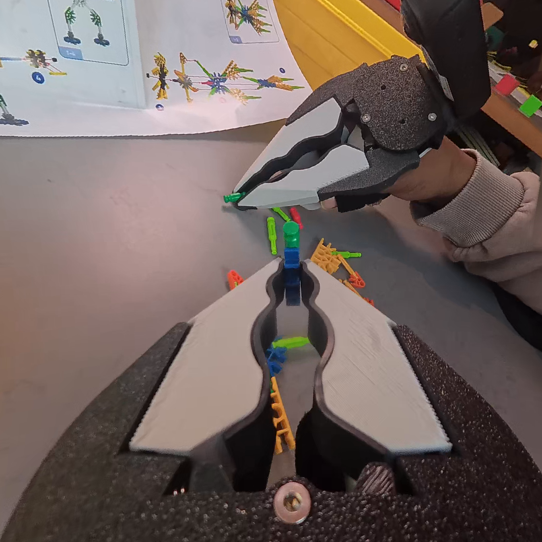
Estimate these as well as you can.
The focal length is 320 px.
Input: In the actual world, the blue connector located at (292, 279) is how far from the point at (353, 261)?
Output: about 6.4 inches
Input: So how far away from us is the blue connector located at (292, 279) in this picture?
Output: about 5.5 inches
Input: How distant is the point at (150, 371) from the point at (22, 344)?
Output: about 4.1 inches
Input: need distance the point at (275, 37) to the point at (16, 404)
Output: about 16.0 inches
Input: what is distance of the point at (275, 37) to the camera
Output: about 14.9 inches
Input: Which is the closer of the two, the point at (322, 293) or the point at (110, 411)?
Output: the point at (110, 411)
Input: Please report the distance between the lens and the point at (150, 371).
Output: about 3.2 inches
Input: Tell me which of the point at (353, 261) and the point at (16, 404) sits nearer to the lens.
Output: the point at (16, 404)
